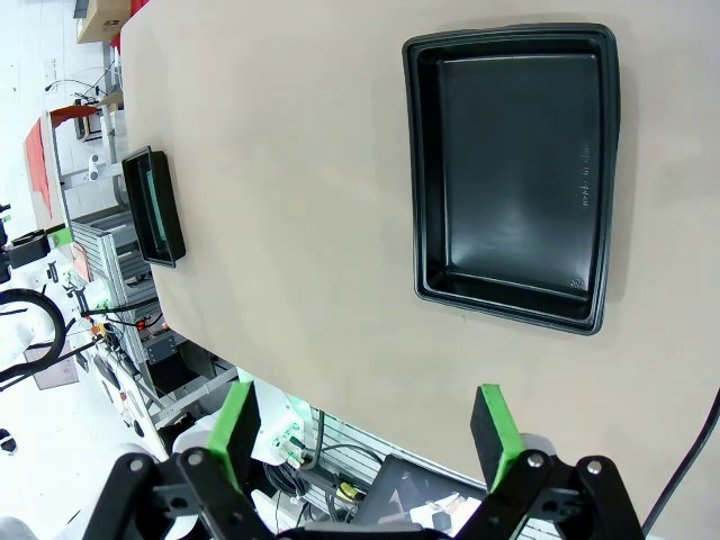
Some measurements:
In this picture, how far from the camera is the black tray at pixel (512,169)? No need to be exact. 10 in
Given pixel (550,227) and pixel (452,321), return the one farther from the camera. pixel (452,321)
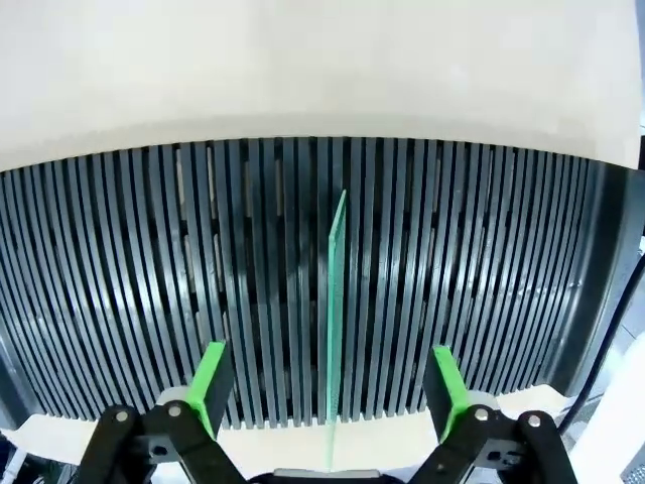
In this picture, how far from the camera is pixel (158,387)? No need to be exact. 8 in
